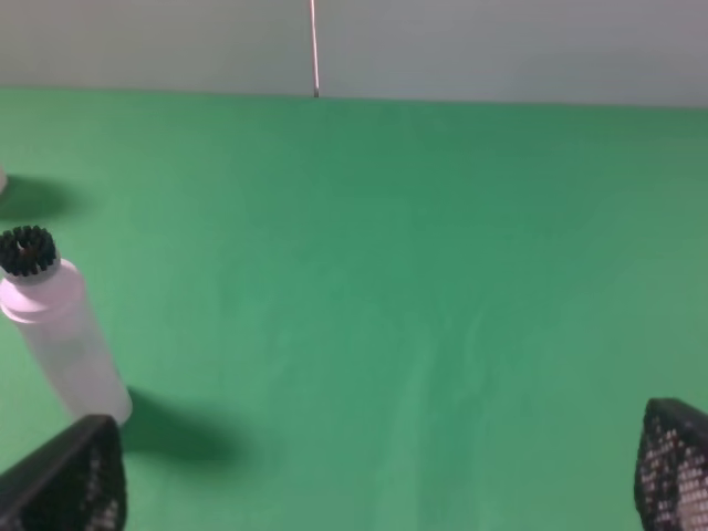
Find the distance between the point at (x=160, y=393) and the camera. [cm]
About 43.7 centimetres.
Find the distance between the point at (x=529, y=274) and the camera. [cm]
About 51.0 centimetres.
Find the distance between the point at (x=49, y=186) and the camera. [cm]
About 58.7 centimetres.
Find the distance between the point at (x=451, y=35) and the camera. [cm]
About 63.0 centimetres.
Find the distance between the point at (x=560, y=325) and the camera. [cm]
About 47.4 centimetres.
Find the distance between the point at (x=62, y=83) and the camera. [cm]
About 68.9 centimetres.
